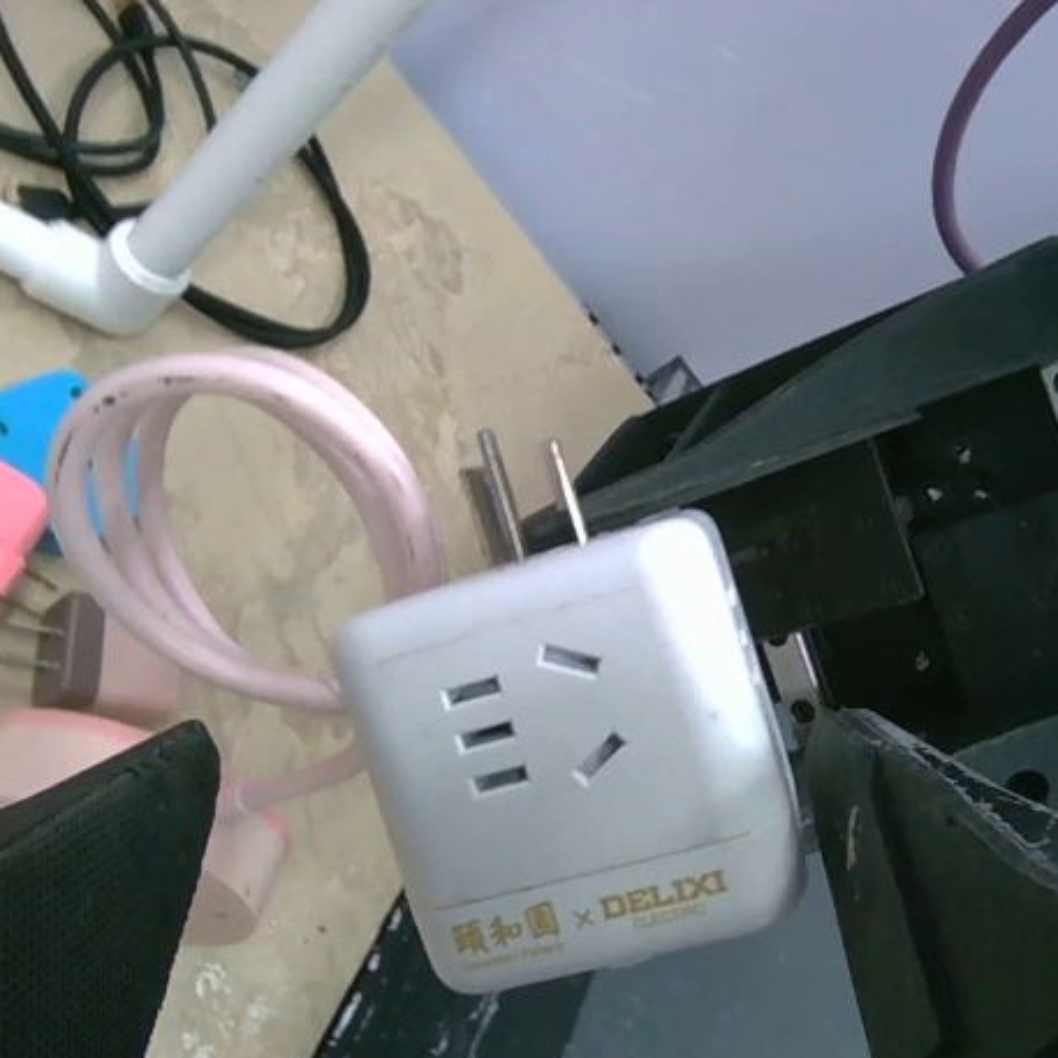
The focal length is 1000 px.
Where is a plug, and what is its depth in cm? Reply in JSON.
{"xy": [554, 695], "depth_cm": 13.3}
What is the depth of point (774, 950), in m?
0.613
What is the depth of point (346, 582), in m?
0.477
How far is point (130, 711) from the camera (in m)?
0.358
